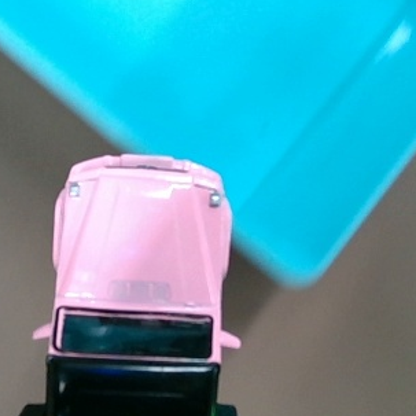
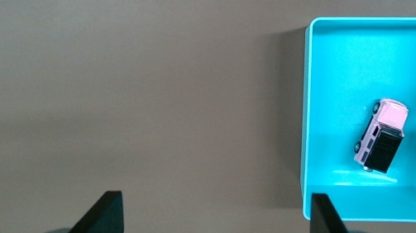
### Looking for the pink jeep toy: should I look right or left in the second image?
Right

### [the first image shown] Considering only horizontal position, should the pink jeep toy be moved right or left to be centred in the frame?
Right

